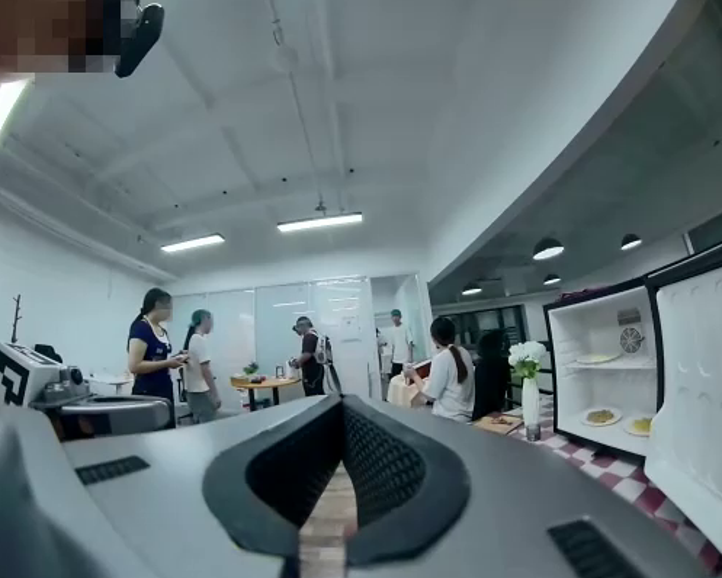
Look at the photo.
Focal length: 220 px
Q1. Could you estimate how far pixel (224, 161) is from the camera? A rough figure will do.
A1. 2.6 m

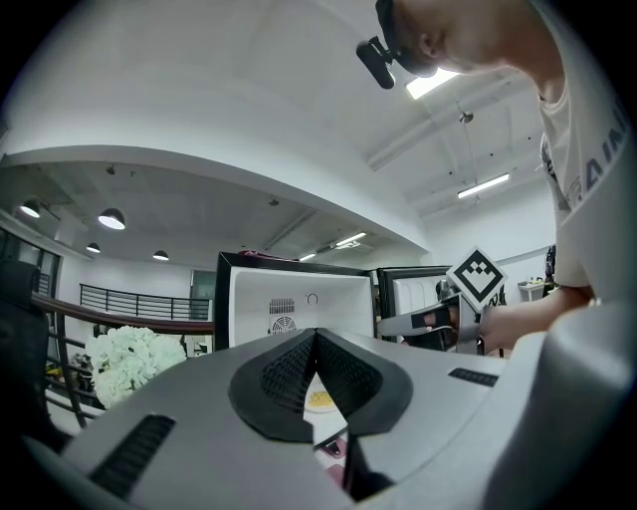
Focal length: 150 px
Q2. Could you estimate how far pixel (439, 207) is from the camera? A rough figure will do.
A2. 3.5 m

